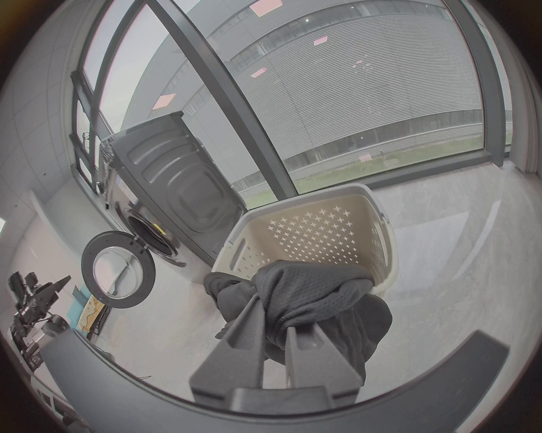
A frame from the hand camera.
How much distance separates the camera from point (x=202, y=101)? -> Around 69.9 cm
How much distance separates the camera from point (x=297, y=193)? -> Around 100.7 cm
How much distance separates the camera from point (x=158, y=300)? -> Around 99.2 cm
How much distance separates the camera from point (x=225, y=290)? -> Around 22.5 cm
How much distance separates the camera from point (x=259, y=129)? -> Around 74.9 cm
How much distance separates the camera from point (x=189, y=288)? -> Around 92.0 cm
